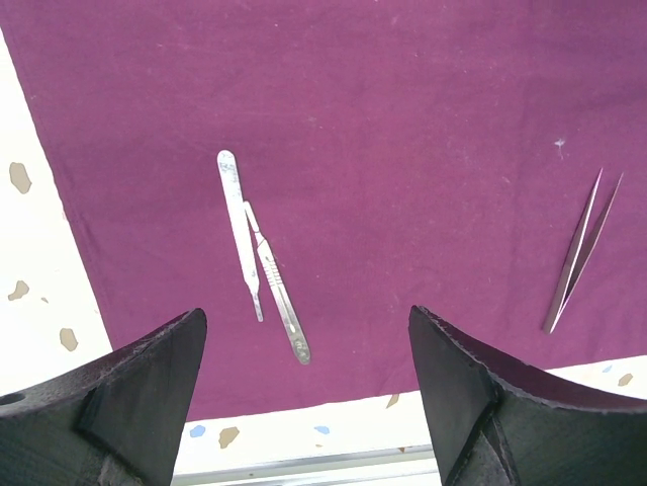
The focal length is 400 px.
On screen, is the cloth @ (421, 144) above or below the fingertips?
The cloth @ (421, 144) appears above the fingertips in the 2D image.
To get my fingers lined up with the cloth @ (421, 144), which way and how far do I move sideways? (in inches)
Roughly 2.7 in to the right.
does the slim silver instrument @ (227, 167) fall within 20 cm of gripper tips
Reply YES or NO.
YES
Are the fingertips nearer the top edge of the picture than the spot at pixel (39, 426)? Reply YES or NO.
YES.
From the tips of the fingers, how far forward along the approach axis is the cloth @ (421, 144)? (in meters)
The cloth @ (421, 144) is 0.143 m ahead.
